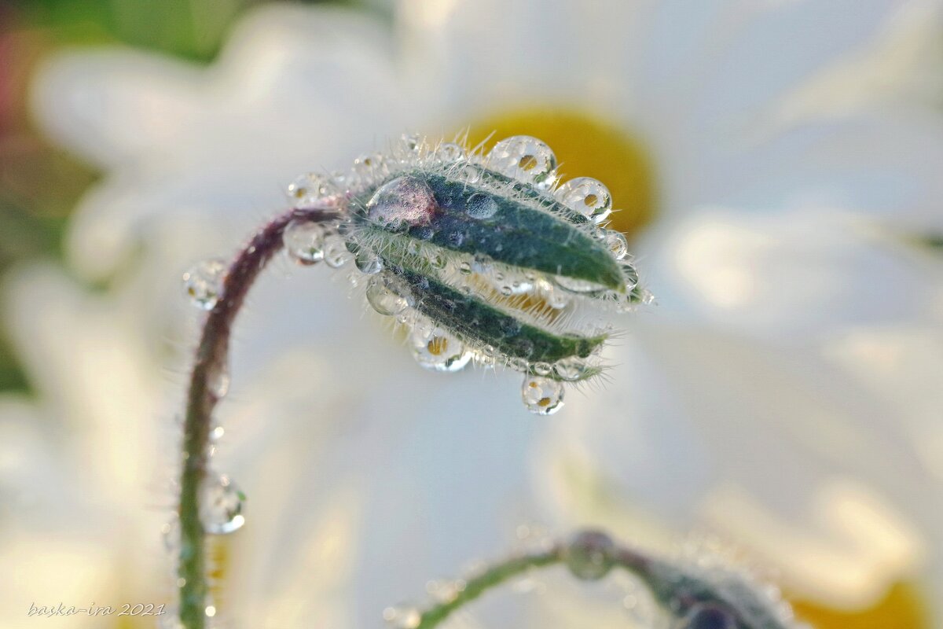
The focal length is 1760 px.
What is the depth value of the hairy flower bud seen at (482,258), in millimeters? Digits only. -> 55
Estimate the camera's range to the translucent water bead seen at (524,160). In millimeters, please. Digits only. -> 59
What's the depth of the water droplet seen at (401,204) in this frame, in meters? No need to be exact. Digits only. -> 0.06
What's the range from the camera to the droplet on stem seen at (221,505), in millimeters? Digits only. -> 62
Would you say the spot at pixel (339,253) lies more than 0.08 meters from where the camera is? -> no
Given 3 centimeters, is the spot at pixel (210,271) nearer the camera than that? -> no
